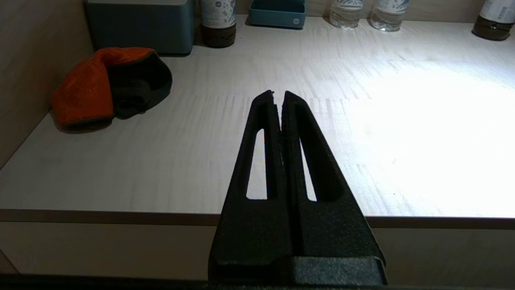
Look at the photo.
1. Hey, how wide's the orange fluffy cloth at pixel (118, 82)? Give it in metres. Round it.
0.09 m
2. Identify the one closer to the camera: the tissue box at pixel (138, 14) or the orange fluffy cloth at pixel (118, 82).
the orange fluffy cloth
